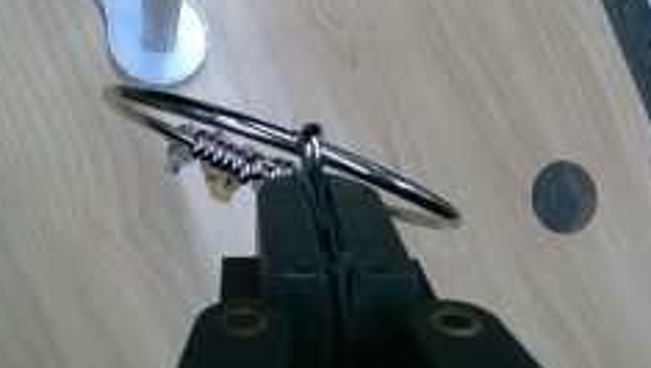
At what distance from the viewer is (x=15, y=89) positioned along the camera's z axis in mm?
327

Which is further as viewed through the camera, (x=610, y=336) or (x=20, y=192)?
(x=610, y=336)

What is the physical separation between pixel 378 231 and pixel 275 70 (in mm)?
294

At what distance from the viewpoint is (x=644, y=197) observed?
0.441 meters

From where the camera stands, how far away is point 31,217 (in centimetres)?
32.6

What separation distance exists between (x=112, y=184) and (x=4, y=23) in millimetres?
111

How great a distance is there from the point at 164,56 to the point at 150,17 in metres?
0.054

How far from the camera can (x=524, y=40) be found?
1.382 ft

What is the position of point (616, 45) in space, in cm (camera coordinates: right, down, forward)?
(19.9, -9.6, 44.0)

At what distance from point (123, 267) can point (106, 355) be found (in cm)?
5.2

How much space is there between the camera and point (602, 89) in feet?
1.430

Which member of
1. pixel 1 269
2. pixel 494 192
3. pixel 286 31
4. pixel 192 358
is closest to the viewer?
pixel 192 358

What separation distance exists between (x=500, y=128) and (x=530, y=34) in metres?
0.069

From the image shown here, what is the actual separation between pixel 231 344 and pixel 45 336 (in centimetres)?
30.4

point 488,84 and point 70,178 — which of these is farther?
point 488,84

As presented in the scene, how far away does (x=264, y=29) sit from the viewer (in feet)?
1.217

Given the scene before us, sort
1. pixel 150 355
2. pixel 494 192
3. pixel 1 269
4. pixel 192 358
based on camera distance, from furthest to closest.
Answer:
pixel 494 192
pixel 150 355
pixel 1 269
pixel 192 358

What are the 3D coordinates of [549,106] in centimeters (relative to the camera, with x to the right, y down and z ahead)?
(14.9, -5.2, 42.4)

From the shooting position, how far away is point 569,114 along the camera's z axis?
16.84 inches

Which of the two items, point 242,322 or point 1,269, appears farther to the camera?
point 1,269

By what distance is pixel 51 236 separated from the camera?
0.329m

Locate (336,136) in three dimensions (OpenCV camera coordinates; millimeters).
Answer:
(6, -30, 381)

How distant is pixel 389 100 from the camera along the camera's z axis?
0.392 m
